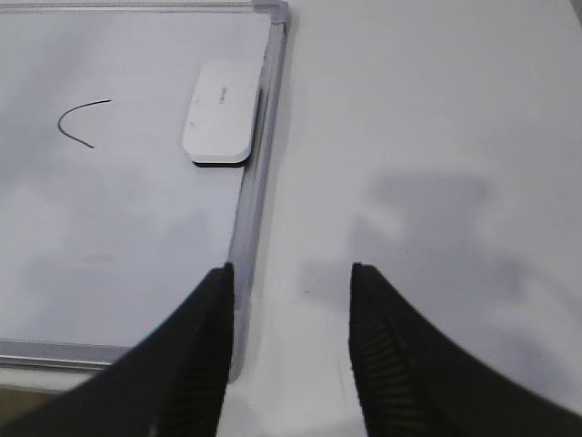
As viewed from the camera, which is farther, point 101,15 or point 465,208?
point 101,15

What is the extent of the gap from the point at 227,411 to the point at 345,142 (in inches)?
10.36

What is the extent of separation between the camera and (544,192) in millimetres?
399

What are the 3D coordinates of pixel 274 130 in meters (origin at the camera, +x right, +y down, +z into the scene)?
(-0.020, -0.073, 0.460)

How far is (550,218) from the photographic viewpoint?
38.4cm

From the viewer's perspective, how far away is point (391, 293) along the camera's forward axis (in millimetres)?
100

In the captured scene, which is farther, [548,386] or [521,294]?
[521,294]

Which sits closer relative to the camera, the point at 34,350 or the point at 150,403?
the point at 150,403

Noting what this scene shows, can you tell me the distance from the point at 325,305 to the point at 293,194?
0.11 metres

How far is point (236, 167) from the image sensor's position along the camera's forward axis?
42.1cm

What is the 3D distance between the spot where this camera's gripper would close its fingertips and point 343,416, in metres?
0.22

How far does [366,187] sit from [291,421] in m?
0.21

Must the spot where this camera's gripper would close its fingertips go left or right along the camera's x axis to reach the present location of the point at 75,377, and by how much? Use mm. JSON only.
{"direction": "left", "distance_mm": 152}

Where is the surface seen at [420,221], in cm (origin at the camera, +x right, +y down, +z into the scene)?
(11.1, 1.7, 39.0)

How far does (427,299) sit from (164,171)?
0.26 m

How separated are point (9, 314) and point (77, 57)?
0.32m

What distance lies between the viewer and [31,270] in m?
0.37

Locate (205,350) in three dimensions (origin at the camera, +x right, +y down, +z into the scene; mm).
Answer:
(-17, 29, 86)

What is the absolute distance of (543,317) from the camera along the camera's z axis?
33.7 cm

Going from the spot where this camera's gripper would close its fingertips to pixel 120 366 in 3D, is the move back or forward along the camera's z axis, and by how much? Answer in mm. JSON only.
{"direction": "back", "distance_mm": 47}

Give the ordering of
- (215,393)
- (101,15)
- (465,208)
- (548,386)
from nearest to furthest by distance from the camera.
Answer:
(215,393), (548,386), (465,208), (101,15)

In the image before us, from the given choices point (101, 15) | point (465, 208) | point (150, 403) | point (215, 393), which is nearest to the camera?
point (150, 403)

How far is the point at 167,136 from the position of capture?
44.9 cm

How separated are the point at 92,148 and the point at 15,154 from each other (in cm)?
7.6

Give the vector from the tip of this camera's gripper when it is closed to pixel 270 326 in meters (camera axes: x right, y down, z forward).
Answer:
(-0.016, 0.070, 0.223)

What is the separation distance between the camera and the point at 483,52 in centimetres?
50.9

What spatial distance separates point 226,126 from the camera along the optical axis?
0.41 metres
